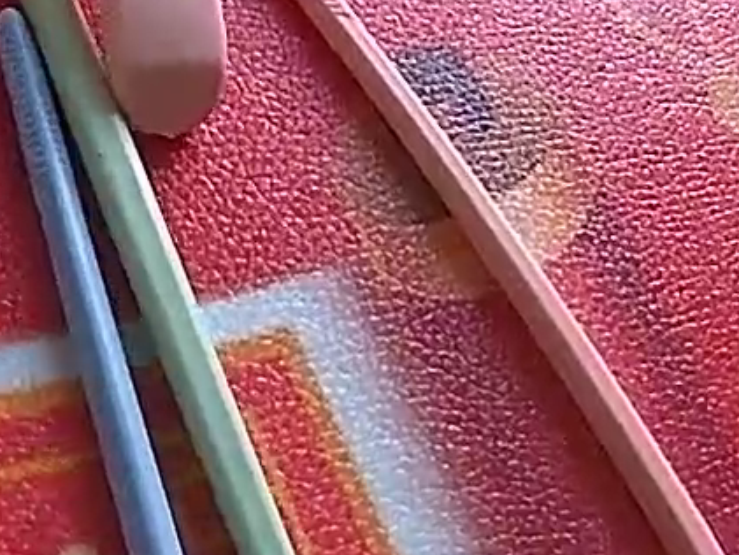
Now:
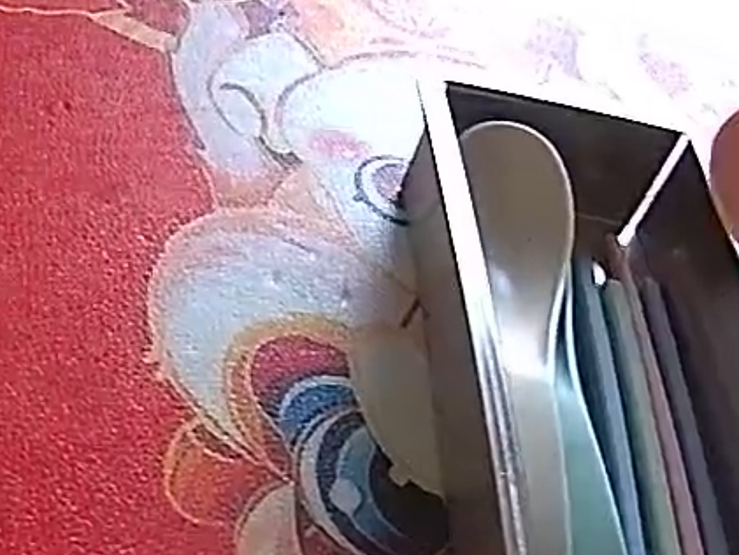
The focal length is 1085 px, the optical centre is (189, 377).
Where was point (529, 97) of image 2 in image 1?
out of view
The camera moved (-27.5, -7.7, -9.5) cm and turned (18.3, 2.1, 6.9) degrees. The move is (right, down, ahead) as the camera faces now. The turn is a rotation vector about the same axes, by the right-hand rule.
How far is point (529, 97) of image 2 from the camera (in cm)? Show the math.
Match in image 1: out of view, so can't triangulate
Depth by eye ≈ 29.2 cm
